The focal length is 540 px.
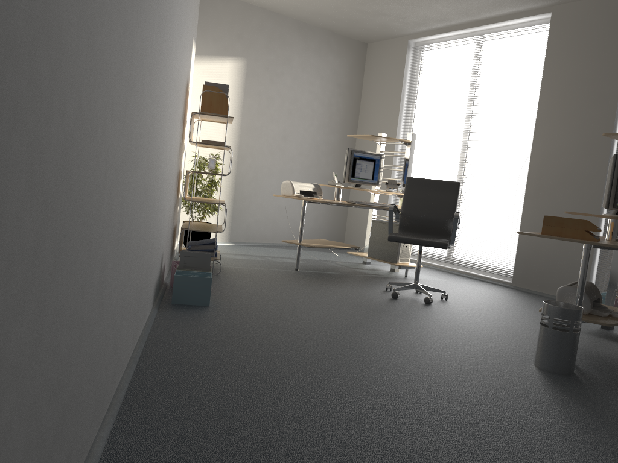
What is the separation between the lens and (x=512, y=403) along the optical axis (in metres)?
2.42

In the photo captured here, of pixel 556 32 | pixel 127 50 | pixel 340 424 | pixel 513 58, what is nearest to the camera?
pixel 127 50

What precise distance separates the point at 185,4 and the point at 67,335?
9.85ft

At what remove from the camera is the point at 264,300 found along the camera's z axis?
3.91 metres

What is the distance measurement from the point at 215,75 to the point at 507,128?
3442 millimetres

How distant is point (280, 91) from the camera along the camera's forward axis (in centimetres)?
700

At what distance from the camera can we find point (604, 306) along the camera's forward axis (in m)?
3.43

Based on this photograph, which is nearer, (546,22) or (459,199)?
(546,22)

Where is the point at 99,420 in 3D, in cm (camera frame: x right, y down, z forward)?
(-67, 60, 170)

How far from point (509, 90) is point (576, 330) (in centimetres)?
396

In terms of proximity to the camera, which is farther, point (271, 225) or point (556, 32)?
point (271, 225)

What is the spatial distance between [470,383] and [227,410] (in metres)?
1.26

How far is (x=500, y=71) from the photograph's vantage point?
246 inches

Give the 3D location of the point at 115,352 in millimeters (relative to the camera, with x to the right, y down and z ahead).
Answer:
(-692, 433, 1913)

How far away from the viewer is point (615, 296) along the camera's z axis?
4.18m

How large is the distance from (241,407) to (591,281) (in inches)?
172

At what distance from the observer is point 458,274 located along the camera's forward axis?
20.8ft

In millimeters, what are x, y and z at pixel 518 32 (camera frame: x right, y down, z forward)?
(2317, -2210, 5929)

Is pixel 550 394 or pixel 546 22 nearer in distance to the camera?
pixel 550 394

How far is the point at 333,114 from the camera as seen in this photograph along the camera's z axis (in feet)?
24.8

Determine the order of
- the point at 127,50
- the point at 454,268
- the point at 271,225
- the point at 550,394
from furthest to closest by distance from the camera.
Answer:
the point at 271,225, the point at 454,268, the point at 550,394, the point at 127,50

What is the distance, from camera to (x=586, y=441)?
2097 millimetres

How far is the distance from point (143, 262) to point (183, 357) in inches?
19.2
